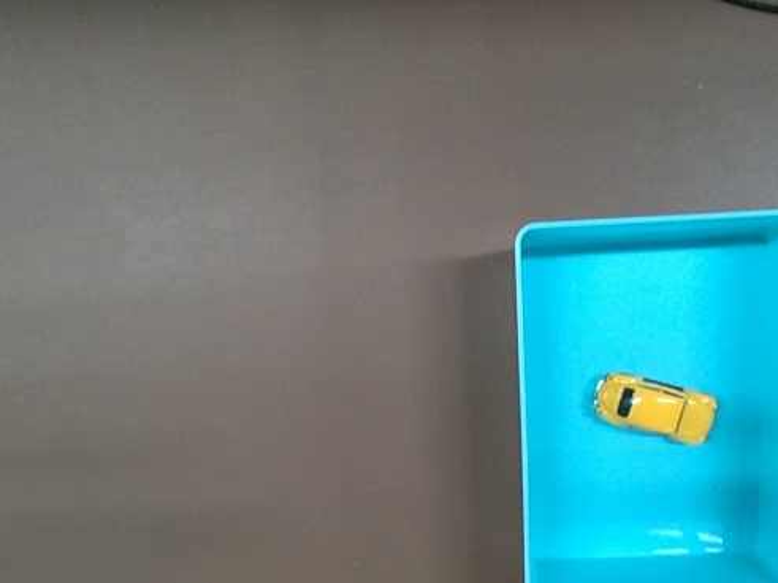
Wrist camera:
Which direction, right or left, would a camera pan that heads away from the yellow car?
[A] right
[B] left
B
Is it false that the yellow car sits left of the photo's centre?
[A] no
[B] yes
B
